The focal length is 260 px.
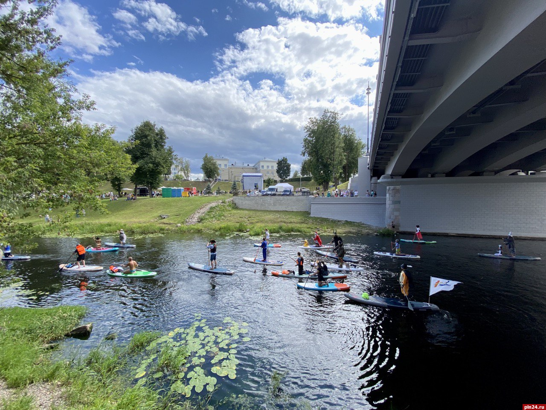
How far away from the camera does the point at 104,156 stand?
1109 centimetres

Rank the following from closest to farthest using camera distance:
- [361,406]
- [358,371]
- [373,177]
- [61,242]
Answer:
[361,406]
[358,371]
[61,242]
[373,177]

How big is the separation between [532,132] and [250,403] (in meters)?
23.5

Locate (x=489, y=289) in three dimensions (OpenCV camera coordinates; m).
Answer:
(12.00, 4.69, 14.63)

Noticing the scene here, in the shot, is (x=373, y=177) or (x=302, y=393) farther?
(x=373, y=177)

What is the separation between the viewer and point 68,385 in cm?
638

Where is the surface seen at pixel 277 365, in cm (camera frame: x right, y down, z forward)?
(13, 496, 817)

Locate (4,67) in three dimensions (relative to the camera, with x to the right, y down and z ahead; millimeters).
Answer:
(-7719, -3936, 7574)

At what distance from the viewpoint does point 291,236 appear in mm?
32281

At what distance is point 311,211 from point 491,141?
87.7ft

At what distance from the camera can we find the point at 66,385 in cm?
632

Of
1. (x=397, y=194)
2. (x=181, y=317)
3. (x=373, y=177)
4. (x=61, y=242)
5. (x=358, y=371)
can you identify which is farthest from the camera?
(x=373, y=177)

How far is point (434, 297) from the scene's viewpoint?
13797 mm

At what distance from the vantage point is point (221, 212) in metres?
42.2

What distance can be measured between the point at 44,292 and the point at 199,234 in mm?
19695

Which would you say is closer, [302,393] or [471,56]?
[302,393]

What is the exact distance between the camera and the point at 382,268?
745 inches

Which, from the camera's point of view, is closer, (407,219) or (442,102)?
(442,102)

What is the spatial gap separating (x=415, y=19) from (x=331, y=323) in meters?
11.2

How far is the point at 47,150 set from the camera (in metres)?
9.54

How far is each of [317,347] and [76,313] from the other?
9.76 m

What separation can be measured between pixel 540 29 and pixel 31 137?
14.9 metres

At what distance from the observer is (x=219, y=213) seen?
41906 mm
